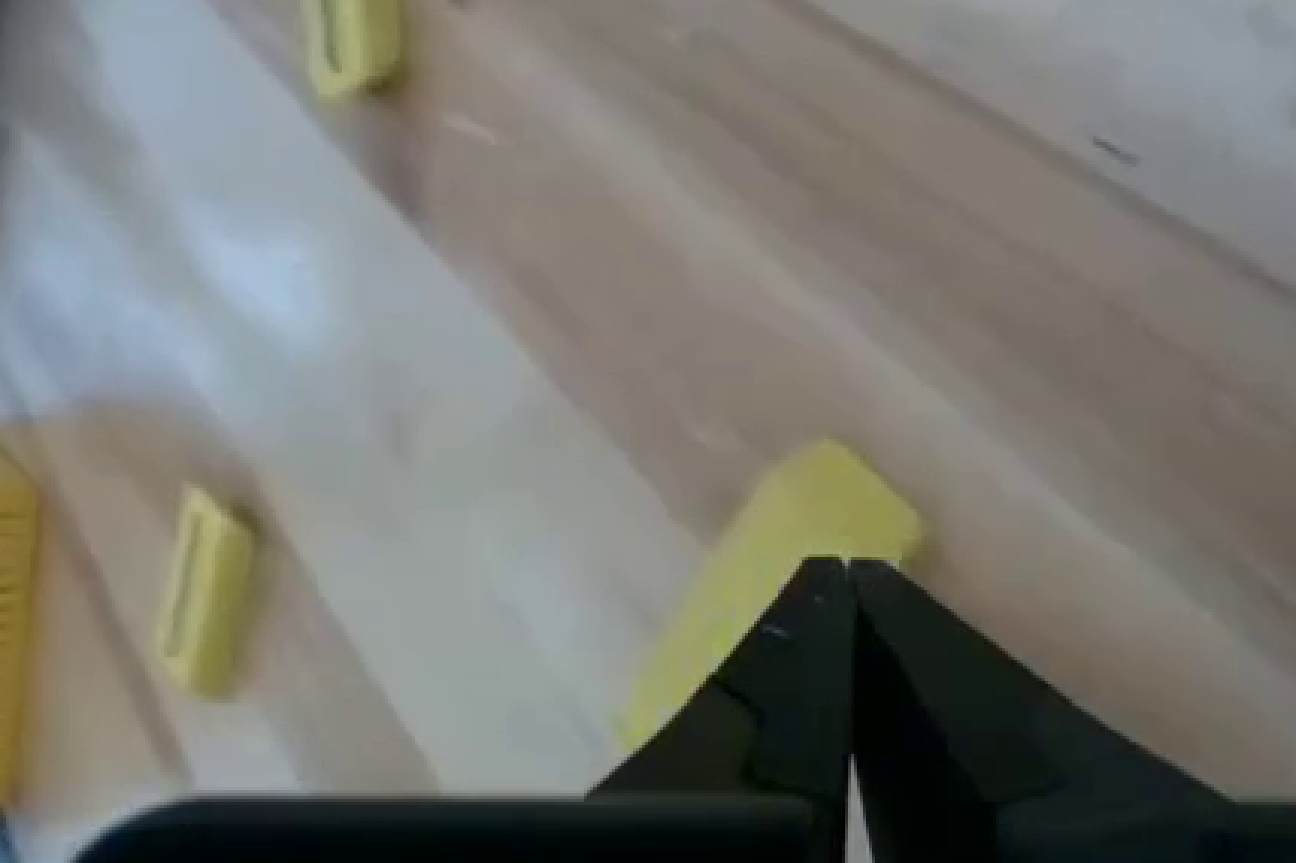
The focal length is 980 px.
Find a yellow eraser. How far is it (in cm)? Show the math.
Position in the image: (204, 598)
Endpoints: (167, 586), (248, 602)
Span in the image = √((248 − 167)² + (602 − 586)²) = 83 px
Actual span ≈ 2.3 cm
Distance = focal length × actual span / span in the image = 980 × 2.3 / 83 = 27.2 cm
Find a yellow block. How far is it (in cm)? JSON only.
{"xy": [825, 507], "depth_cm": 14.2}
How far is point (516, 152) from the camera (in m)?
0.186
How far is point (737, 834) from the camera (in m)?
0.034
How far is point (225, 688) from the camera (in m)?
0.262
